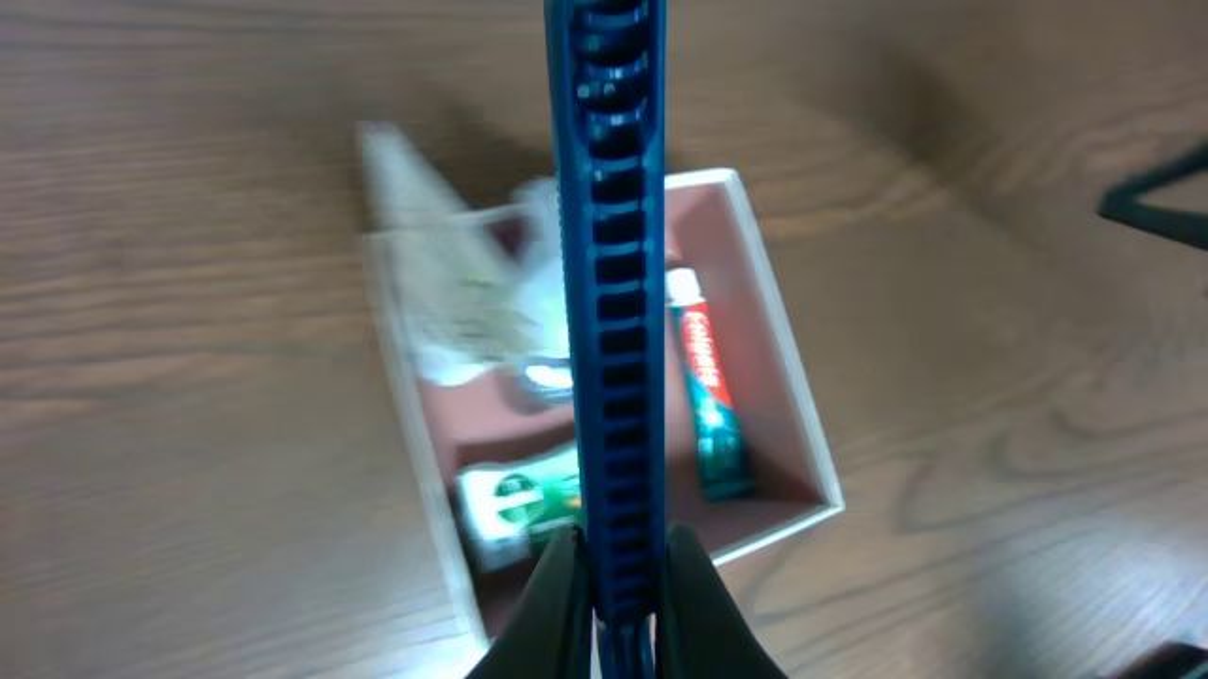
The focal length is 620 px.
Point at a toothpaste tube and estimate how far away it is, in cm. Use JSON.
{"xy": [723, 470], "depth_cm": 38.6}
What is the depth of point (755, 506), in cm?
35.9
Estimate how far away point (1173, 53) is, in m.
0.591
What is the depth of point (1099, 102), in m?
0.552
